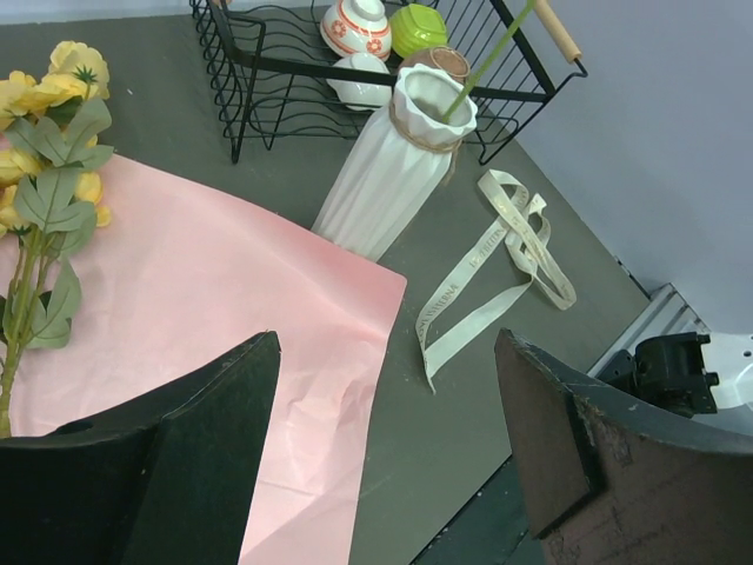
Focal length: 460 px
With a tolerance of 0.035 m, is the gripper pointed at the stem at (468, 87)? no
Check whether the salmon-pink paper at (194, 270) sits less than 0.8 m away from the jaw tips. yes
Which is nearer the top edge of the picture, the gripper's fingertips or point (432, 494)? the gripper's fingertips
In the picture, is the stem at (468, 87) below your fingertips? no
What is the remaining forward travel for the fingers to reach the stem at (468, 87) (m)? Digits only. 0.261
